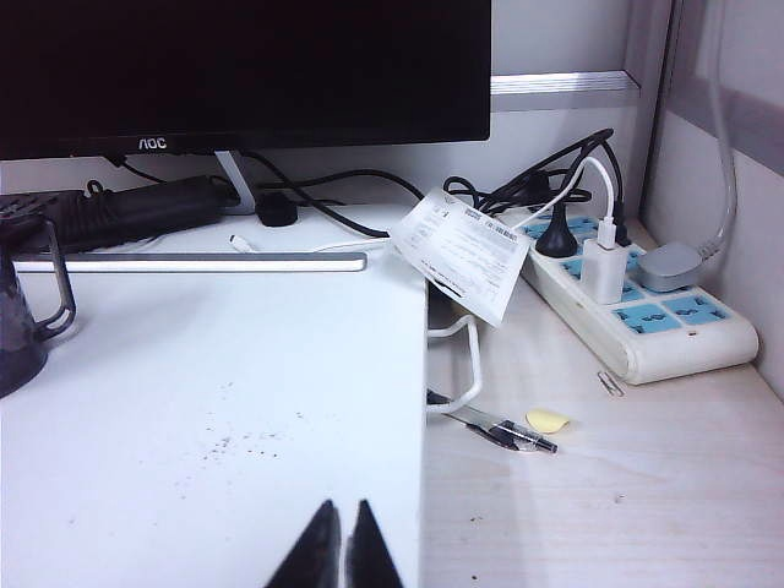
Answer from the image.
| the printed paper slip located at (462, 254) fingertip range | 35.8 centimetres. |
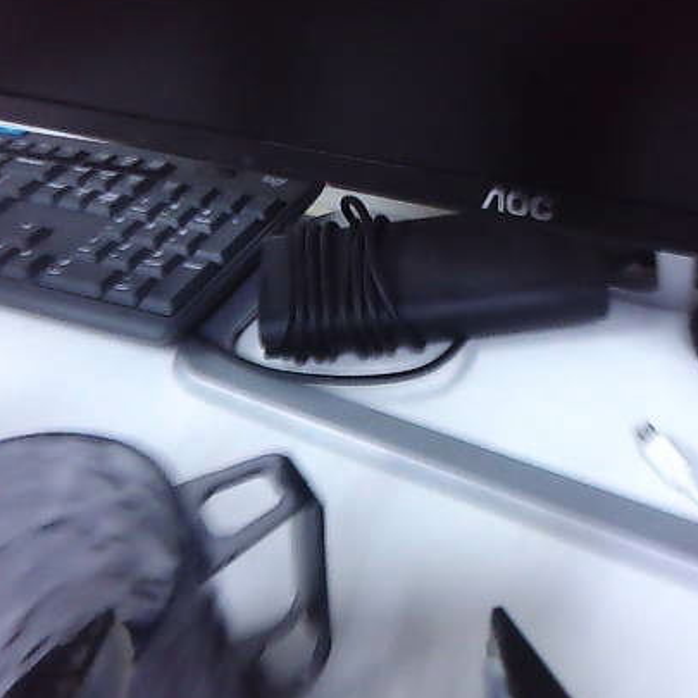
| the keyboard located at (43, 224) fingertip range | 35.8 centimetres. |
